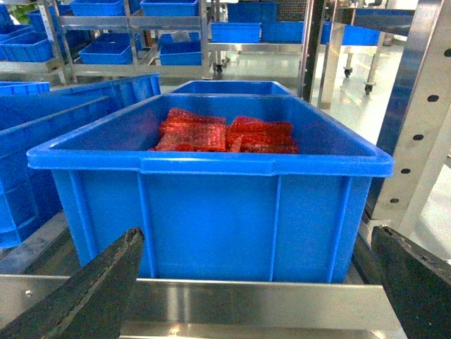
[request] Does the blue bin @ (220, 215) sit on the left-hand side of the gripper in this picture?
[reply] yes
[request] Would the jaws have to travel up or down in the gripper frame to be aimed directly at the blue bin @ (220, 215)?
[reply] down
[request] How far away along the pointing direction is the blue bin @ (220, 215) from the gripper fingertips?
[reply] 6.3 inches
